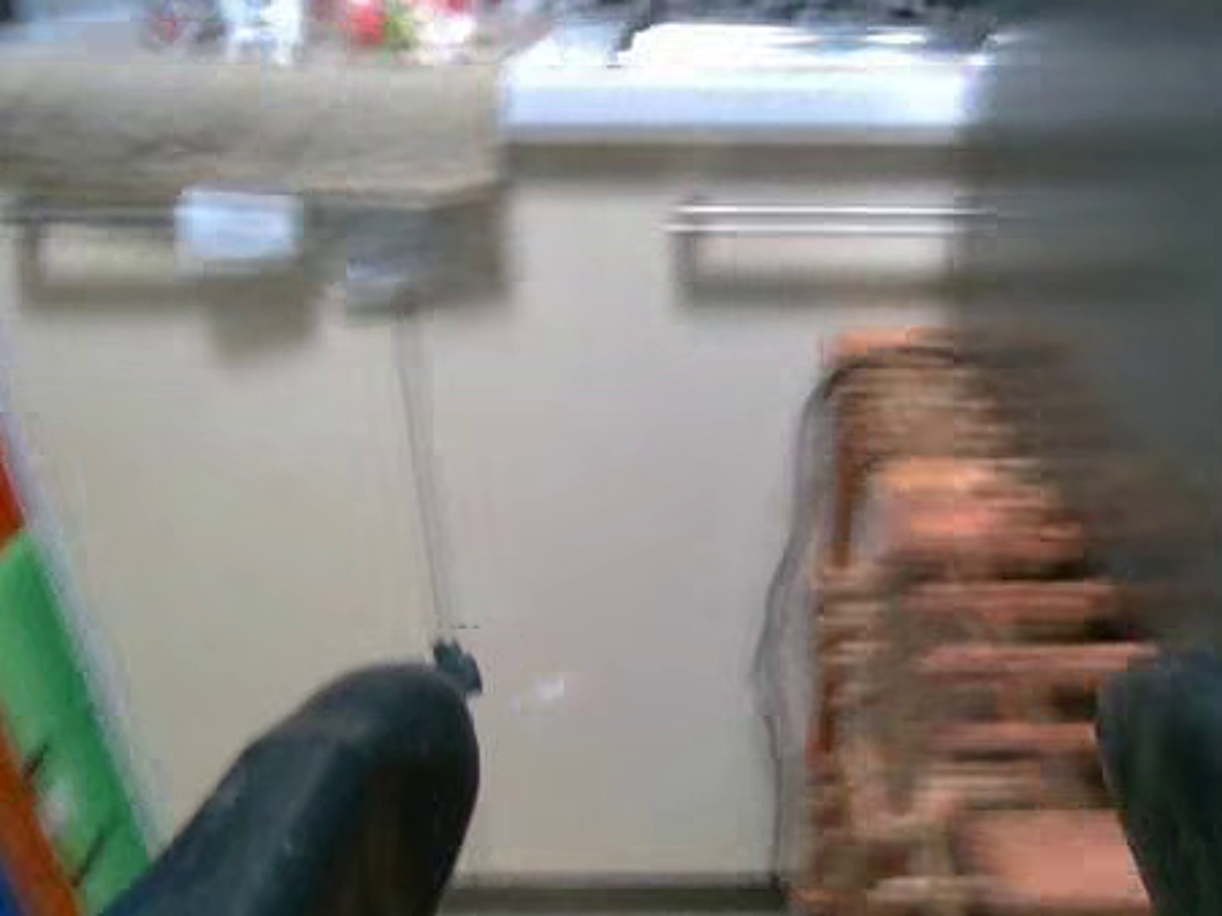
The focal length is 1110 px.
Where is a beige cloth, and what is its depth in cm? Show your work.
Location: (136, 123)
Opposite edges: (224, 186), (225, 64)
Size in pixels = sqrt((225 - 224)**2 + (186 - 64)**2) = 122 px
True size ~ 7.1 cm
Depth = focal length * true size / size in pixels = 1110 * 7.1 / 122 = 64.6 cm
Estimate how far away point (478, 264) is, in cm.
72.3
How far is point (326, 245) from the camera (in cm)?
69.9
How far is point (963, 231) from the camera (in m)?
0.68
